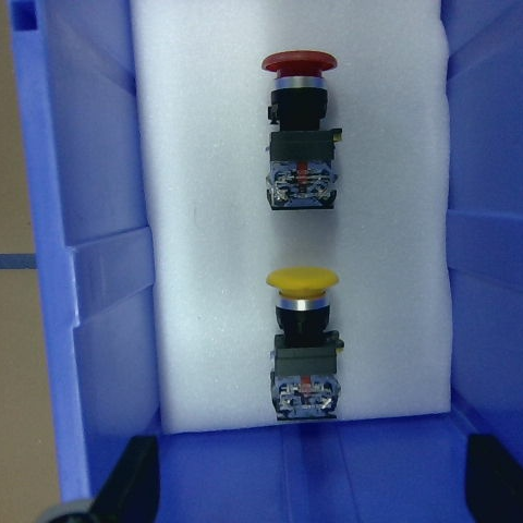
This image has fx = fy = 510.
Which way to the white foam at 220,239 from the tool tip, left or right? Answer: left
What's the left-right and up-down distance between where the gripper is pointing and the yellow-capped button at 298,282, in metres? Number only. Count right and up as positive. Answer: [-0.003, 0.036]
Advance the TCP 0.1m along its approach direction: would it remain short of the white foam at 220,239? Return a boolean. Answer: true
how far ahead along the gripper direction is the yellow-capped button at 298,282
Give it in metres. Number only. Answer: 0.106
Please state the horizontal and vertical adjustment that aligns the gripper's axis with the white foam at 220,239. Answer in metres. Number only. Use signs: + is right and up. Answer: [-0.046, 0.057]
